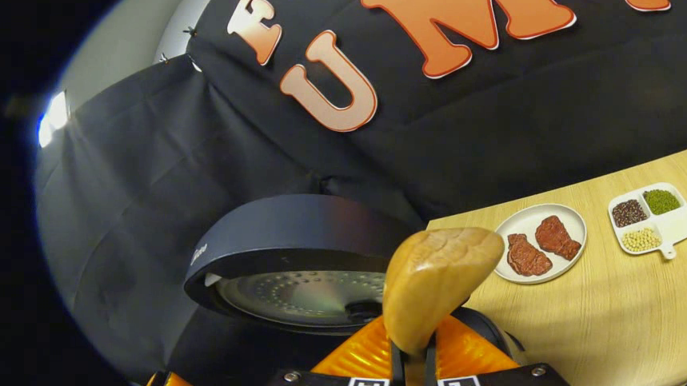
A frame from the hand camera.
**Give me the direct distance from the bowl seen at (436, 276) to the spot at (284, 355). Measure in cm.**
My estimate is 99.2 cm.

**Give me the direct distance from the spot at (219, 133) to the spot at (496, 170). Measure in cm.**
My estimate is 99.4 cm.

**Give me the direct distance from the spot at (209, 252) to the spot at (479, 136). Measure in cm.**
My estimate is 58.2 cm.

